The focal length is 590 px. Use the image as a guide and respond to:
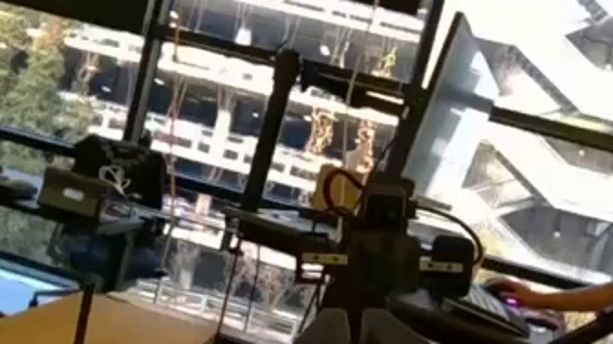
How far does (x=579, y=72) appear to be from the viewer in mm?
2015

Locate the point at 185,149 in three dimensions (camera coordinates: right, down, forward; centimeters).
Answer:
(-44.9, -8.0, 221.9)

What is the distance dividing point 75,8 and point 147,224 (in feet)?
3.441

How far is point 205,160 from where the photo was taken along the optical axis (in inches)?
86.99

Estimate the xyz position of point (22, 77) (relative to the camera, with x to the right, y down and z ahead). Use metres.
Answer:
(-1.084, -0.355, 2.292)

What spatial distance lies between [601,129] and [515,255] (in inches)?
19.98

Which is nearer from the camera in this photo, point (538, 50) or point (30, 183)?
point (30, 183)

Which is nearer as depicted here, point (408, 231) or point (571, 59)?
point (408, 231)

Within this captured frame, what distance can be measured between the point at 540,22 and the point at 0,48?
1.964 meters

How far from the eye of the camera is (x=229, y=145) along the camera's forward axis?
2.198 meters

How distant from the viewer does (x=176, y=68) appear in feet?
7.287

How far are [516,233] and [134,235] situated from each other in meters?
1.288

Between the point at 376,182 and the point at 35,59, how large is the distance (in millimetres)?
2034

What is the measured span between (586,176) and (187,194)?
4.635 ft

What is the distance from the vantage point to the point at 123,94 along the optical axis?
2.247 meters

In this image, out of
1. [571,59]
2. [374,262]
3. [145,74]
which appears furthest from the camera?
[145,74]

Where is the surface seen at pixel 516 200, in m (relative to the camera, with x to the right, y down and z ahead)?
(0.729, 0.102, 2.059)

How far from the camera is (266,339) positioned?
3.035 feet

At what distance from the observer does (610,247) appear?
6.650 ft

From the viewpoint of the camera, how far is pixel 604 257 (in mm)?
2030

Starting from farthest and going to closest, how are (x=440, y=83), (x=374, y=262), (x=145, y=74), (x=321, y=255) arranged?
(x=145, y=74), (x=440, y=83), (x=321, y=255), (x=374, y=262)

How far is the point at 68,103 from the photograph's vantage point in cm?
227.1

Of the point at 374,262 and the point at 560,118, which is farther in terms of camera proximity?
the point at 560,118
